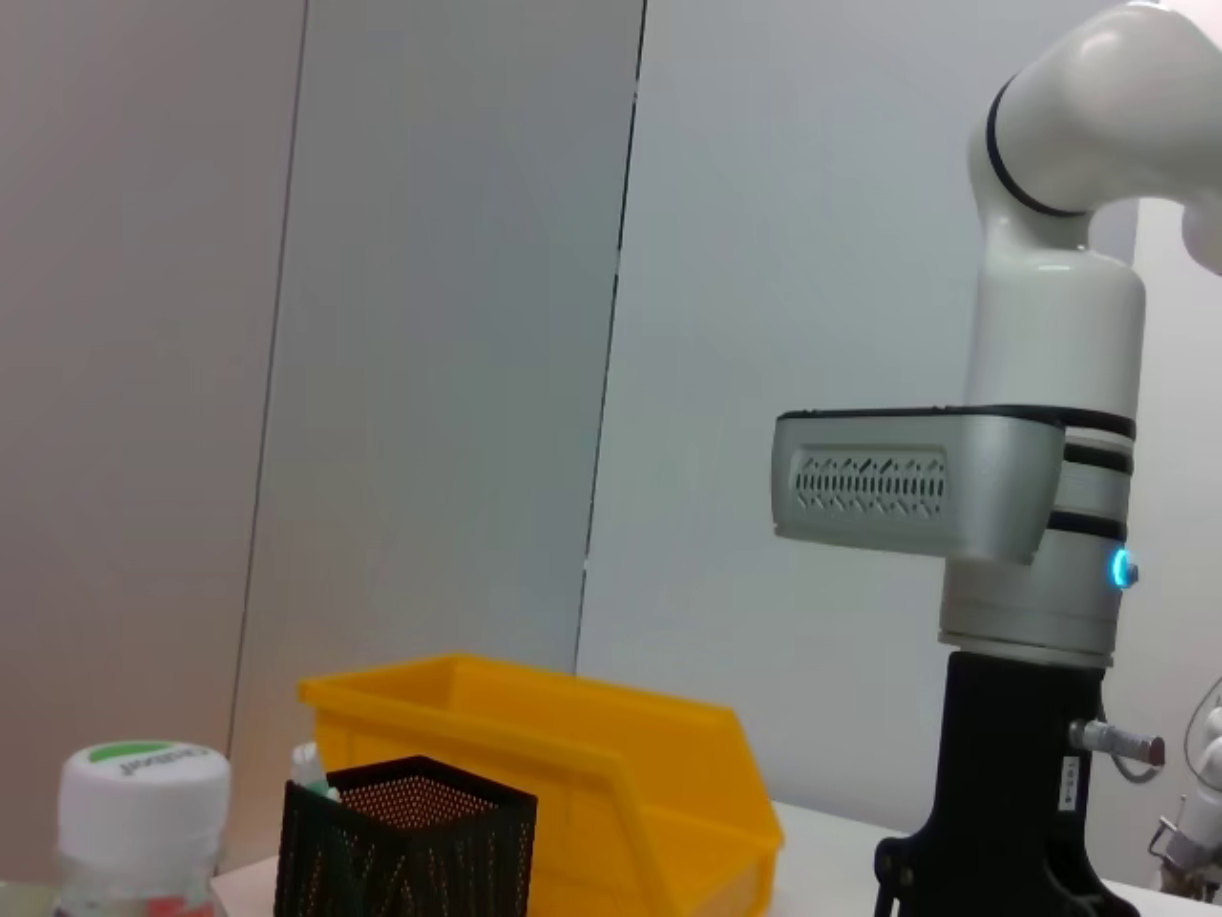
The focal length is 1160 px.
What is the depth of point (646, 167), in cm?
98.7
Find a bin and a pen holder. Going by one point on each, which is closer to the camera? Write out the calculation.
Bin: at (575, 767), depth: about 51.2 cm
Pen holder: at (405, 841), depth: about 41.3 cm
Depths: 41.3 < 51.2
Answer: pen holder
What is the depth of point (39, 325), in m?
0.510
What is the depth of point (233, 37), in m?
0.595
